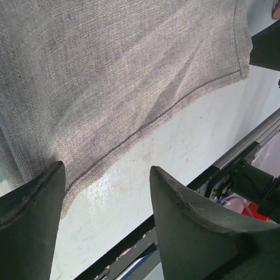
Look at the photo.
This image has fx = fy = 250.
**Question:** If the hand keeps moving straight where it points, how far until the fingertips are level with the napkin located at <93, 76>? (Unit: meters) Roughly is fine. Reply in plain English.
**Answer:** For the fingertips to be even with the napkin located at <93, 76>, the arm must advance 0.04 meters.

